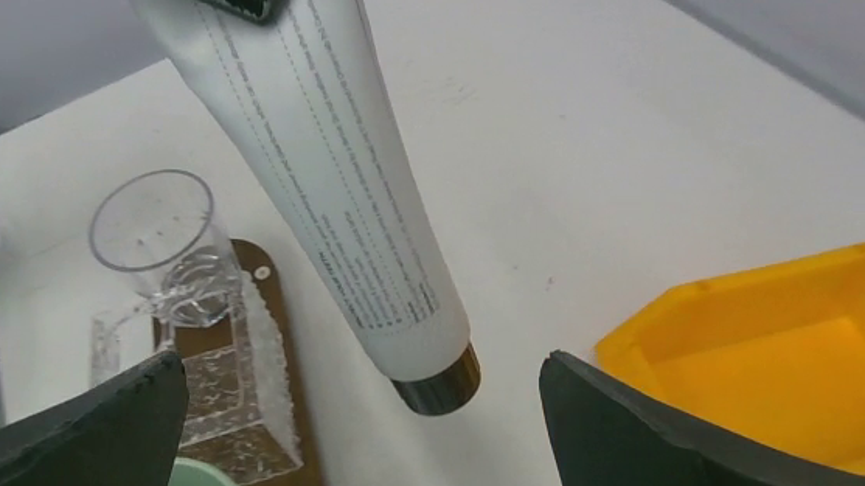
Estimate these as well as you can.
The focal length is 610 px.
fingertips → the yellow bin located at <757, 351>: 35 centimeters
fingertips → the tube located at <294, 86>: 7 centimeters
